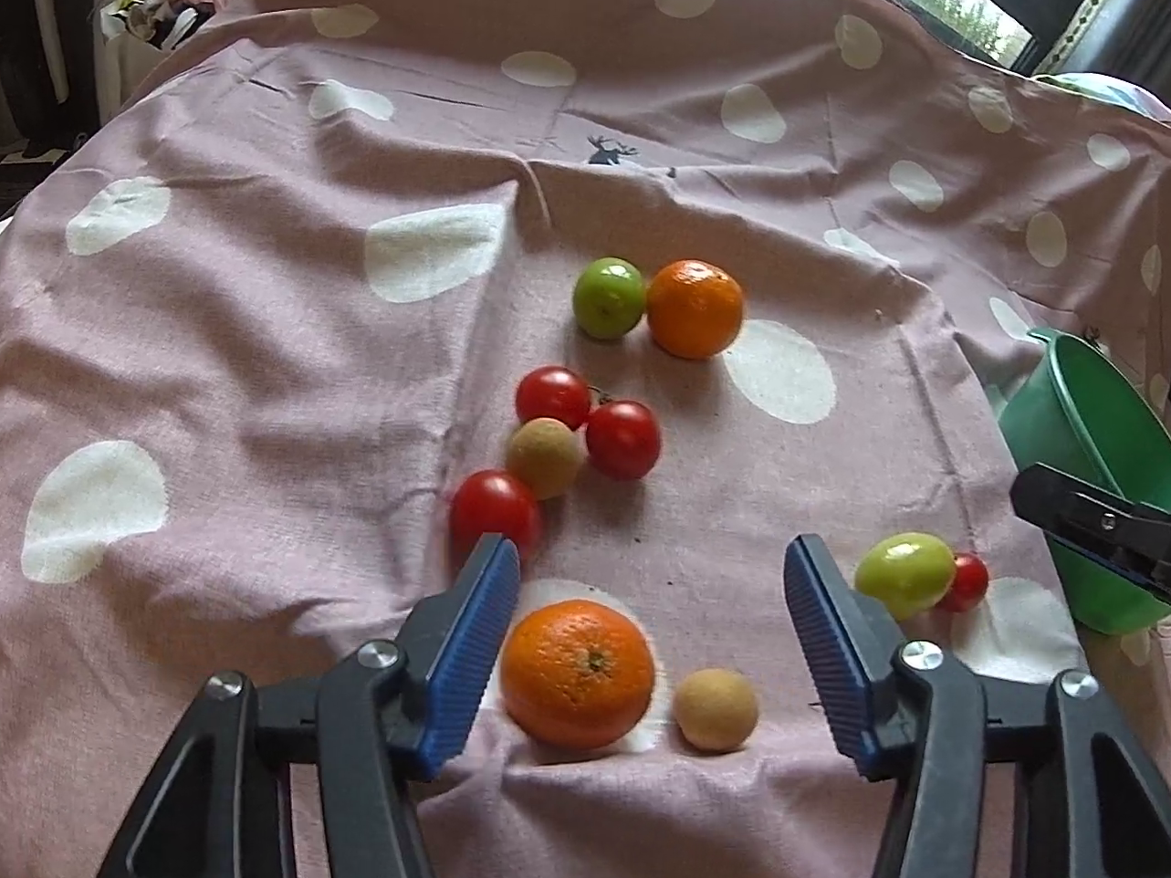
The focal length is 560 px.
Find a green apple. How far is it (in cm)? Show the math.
Location: (607, 297)
Edges: (609, 257), (609, 340)
Size in the image = 340 − 257 = 83 px
Actual size ≈ 3.8 cm
Distance from the camera = focal length × actual size / size in the image = 560 × 3.8 / 83 = 25.6 cm
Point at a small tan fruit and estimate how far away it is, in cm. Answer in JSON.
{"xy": [715, 709], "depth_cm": 14.7}
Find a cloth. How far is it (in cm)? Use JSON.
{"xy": [246, 319], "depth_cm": 17.7}
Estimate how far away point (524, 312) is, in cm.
24.9
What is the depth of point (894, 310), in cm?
34.2
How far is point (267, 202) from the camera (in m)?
0.21
